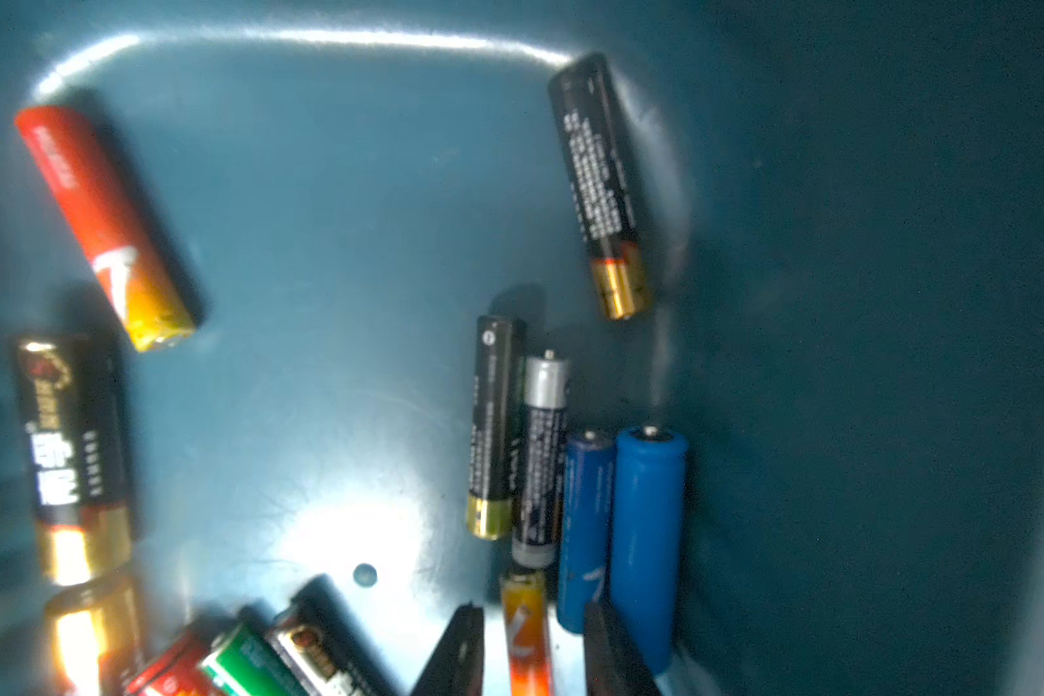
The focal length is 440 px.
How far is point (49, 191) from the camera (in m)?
0.083
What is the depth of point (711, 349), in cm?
8.5
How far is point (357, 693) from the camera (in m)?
0.101
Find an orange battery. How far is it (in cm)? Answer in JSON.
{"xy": [57, 134], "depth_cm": 7.5}
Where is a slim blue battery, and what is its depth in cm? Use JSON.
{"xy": [590, 448], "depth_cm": 8.8}
